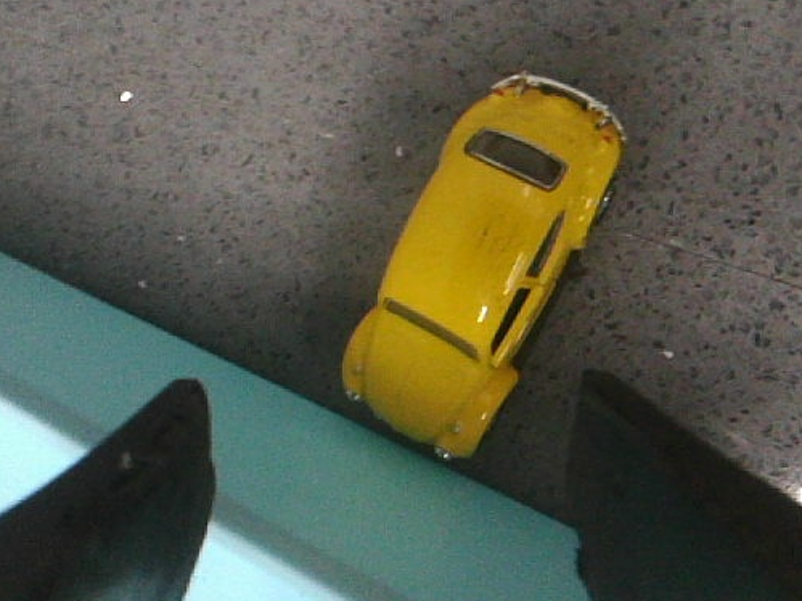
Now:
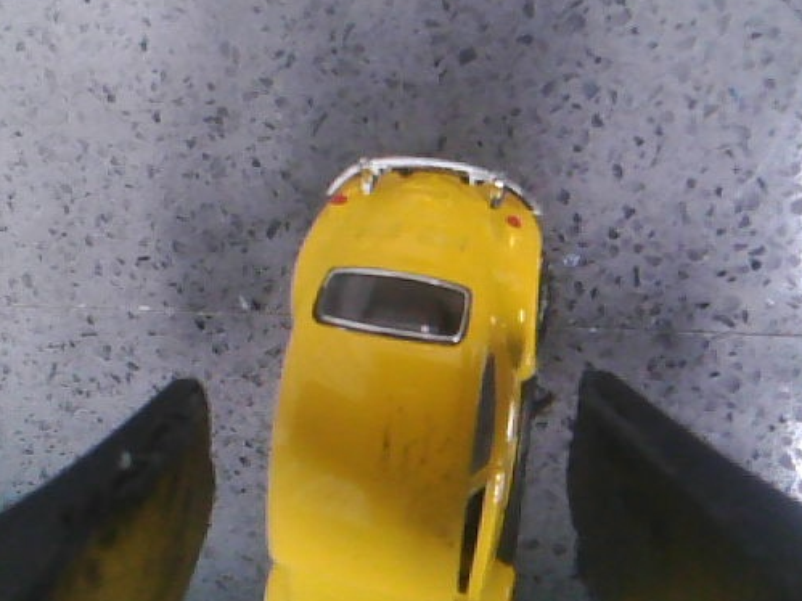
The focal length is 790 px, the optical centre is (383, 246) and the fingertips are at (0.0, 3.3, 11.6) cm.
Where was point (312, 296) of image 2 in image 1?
[466, 139]
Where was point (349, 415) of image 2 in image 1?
[467, 209]
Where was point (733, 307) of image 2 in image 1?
[726, 245]
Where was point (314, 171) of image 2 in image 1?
[481, 77]
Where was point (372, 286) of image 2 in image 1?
[506, 143]
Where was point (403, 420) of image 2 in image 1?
[500, 222]
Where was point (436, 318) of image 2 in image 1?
[540, 173]
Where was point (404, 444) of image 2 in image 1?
[495, 236]
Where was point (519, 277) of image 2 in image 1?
[597, 174]
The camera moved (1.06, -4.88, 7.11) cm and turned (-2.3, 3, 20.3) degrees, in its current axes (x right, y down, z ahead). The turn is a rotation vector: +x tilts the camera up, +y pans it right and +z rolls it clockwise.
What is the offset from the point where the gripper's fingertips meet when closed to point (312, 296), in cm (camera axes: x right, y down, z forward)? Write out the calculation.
Match in image 1: (466, 139)
Lens distortion: small
With the camera's turn undone = (466, 139) rotated by (2.3, -3, -20.3) degrees = (378, 92)
Disparity in y = 92 - 296 = -204 px
Pixels from centre = 92 - 246 = -154 px
Depth = (focal length * move down - pixels from centre * move ahead) / disparity = (790 * (-4.88) - (-154) * 7.11) / (-204) = (-3855.2 - (-1094.94)) / (-204) = -2760.26 / (-204) = 13.5 cm
Right of the camera = (x - centre x) * depth / focal length = (312 - 383) * 13.5 / 790 = -1.2 cm
Down from the camera = (y - centre y) * depth / focal length = (296 - 246) * 13.5 / 790 = 0.9 cm
Offset = (right, down, depth) - fingertips = (-1.2, 0.9, 13.5) - (0.0, 3.3, 11.6) = (-1.2, -2.4, 1.9) cm
Would the fingertips close on that exact spot? no
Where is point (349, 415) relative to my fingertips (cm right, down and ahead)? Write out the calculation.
Match in image 1: (467, 209)
Lens distortion: small
With the camera's turn undone = (467, 209) rotated by (2.3, -3, -20.3) degrees = (403, 158)
Disparity in y = 158 - 415 = -257 px
Pixels from centre = 158 - 246 = -88 px
Depth = (focal length * move down - pixels from centre * move ahead) / disparity = (790 * (-4.88) - (-88) * 7.11) / (-257) = (-3855.2 - (-625.68)) / (-257) = -3229.52 / (-257) = 12.6 cm
Right of the camera = (x - centre x) * depth / focal length = (349 - 383) * 12.6 / 790 = -0.5 cm
Down from the camera = (y - centre y) * depth / focal length = (415 - 246) * 12.6 / 790 = 2.7 cm
Offset = (right, down, depth) - fingertips = (-0.5, 2.7, 12.6) - (0.0, 3.3, 11.6) = (-0.5, -0.6, 1.0) cm
Would the fingertips close on that exact spot? maybe
